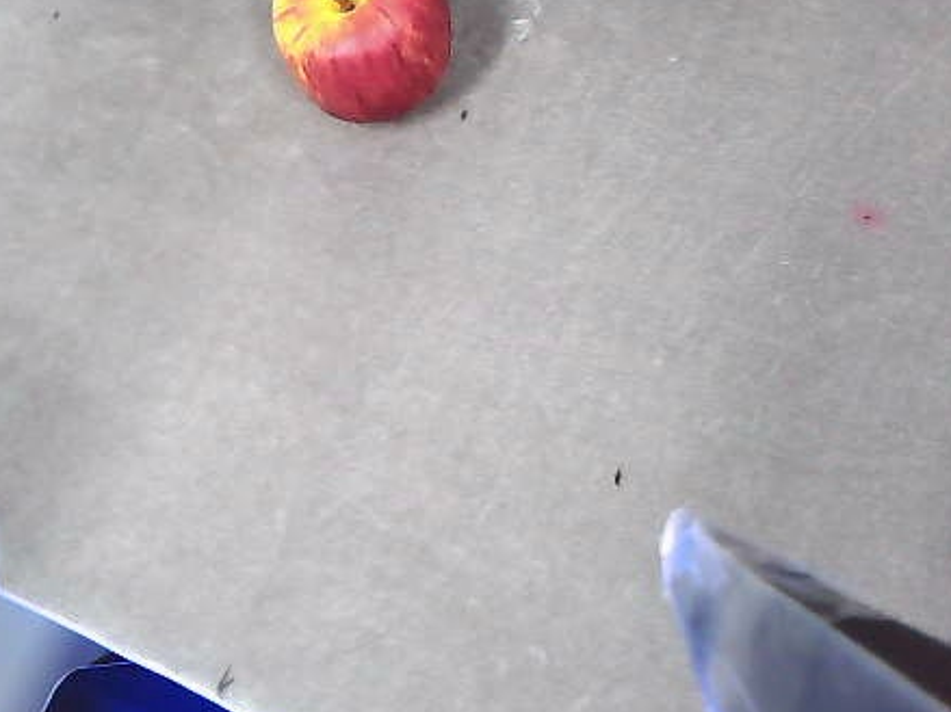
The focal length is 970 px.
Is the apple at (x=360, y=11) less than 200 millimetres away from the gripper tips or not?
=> no
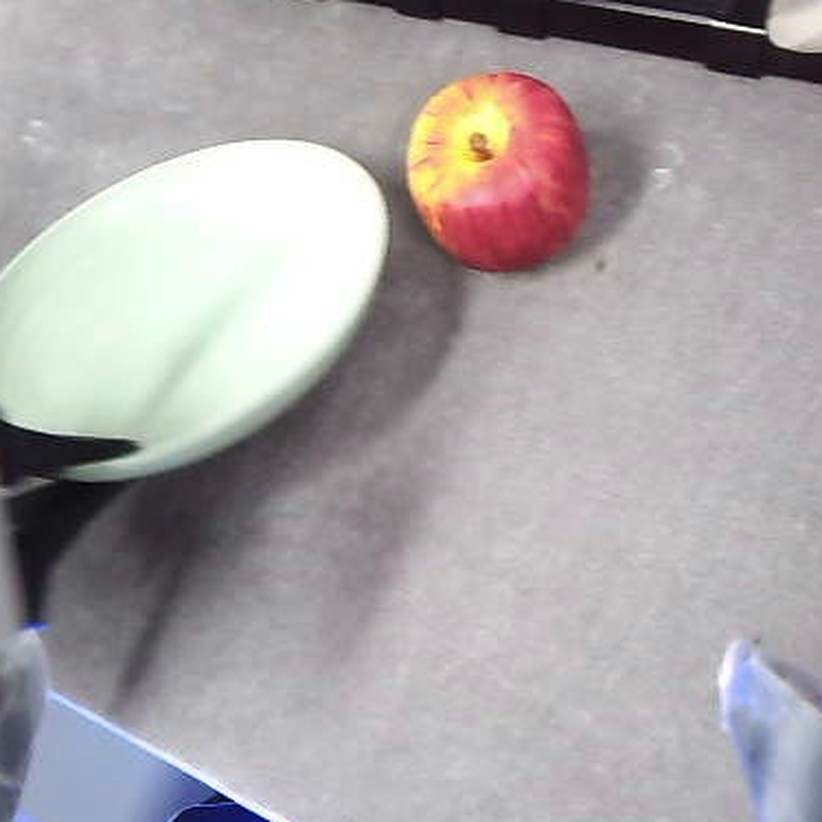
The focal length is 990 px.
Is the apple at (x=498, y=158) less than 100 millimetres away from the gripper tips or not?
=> no
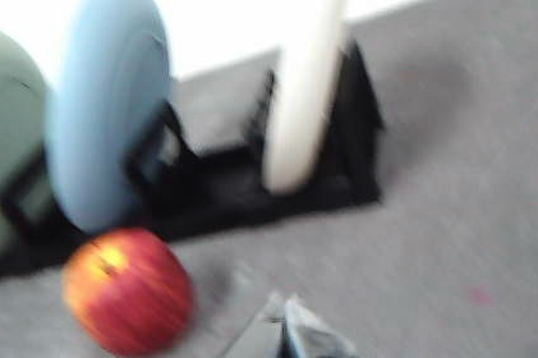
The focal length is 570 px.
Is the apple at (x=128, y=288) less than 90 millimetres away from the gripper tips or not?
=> no
